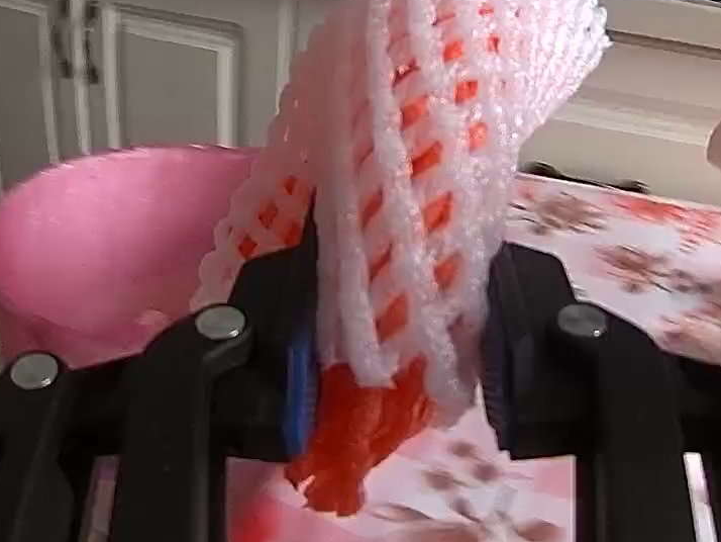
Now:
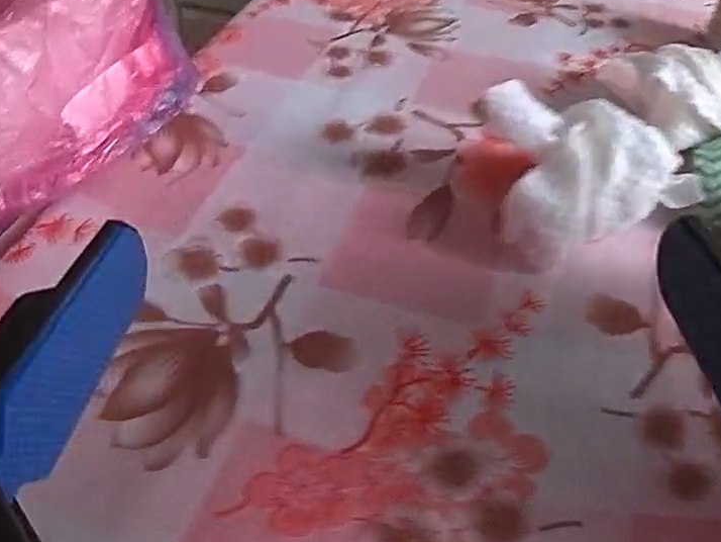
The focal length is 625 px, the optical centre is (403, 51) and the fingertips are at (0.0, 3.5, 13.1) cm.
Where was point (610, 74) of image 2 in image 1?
[703, 334]
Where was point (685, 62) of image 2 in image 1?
out of view
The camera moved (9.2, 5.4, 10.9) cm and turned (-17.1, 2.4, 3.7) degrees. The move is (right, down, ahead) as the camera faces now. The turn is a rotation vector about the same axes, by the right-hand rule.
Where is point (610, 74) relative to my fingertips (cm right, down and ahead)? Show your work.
Match in image 1: (703, 334)
Lens distortion: too large to triangulate
Estimated depth ≈ 29.2 cm
Right of the camera ≈ 10.1 cm
Down from the camera ≈ 1.1 cm
Offset = (right, down, depth) - fingertips = (10.1, 1.1, 29.2) - (0.0, 3.5, 13.1) = (10.1, -2.4, 16.1) cm
Between the fingers? no
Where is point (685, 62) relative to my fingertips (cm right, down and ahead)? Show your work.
Match in image 1: out of view, so can't triangulate
Estimated depth ≈ 25.3 cm
Right of the camera ≈ 12.3 cm
Down from the camera ≈ 0.5 cm
Offset = (right, down, depth) - fingertips = (12.3, 0.5, 25.3) - (0.0, 3.5, 13.1) = (12.3, -3.0, 12.2) cm
Between the fingers? no
